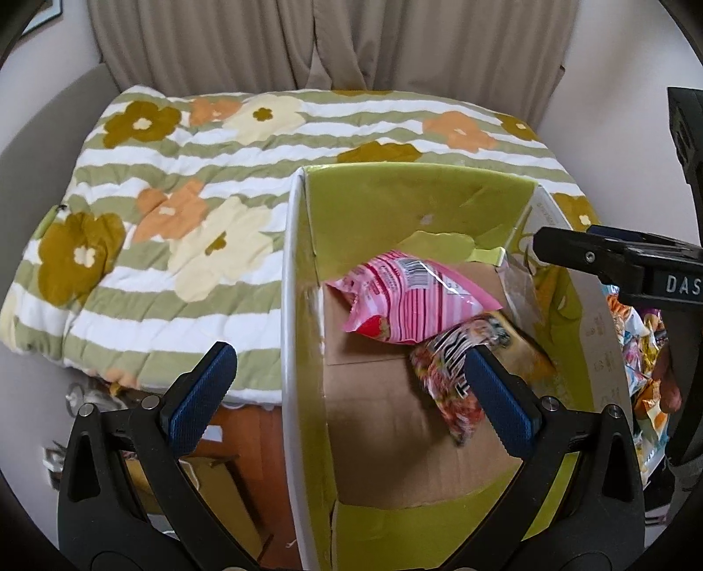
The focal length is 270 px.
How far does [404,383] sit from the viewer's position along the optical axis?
0.836 ft

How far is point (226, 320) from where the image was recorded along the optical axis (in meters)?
0.457

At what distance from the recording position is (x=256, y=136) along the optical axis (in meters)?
0.755

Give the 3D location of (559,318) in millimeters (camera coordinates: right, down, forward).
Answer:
(229, 50, 231)

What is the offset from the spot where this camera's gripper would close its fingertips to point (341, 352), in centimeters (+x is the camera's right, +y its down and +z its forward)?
(-1.0, 4.6, 13.7)

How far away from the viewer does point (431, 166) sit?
0.776ft

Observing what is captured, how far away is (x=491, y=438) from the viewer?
222 mm

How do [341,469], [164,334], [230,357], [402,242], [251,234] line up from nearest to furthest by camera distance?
[230,357]
[341,469]
[402,242]
[164,334]
[251,234]

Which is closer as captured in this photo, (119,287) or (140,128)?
(119,287)

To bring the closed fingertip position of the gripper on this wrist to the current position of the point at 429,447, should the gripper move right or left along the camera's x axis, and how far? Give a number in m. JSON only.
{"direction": "right", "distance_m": 0.077}

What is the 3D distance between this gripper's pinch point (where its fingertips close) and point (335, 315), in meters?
0.158

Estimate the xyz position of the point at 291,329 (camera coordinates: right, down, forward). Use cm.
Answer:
(-3.5, 3.3, 15.3)

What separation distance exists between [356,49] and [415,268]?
106.6 centimetres

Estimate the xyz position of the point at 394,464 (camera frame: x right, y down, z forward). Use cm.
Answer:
(4.1, 18.4, 21.0)

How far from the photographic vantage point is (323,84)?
91.8 cm

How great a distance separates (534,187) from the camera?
0.828 ft

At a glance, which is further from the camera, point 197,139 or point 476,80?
point 476,80

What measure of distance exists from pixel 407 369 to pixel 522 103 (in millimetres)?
1544

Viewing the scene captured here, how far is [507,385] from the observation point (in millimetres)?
78

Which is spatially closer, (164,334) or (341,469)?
(341,469)

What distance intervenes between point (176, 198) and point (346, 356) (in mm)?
650

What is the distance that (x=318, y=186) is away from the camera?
224 mm

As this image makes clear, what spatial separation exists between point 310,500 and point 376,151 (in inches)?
32.70

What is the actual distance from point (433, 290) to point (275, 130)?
806 millimetres

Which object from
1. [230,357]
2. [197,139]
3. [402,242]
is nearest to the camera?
[230,357]

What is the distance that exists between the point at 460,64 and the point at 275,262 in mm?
1190

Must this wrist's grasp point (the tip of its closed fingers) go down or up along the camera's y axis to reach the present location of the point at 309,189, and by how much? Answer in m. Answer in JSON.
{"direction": "up", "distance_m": 0.105}
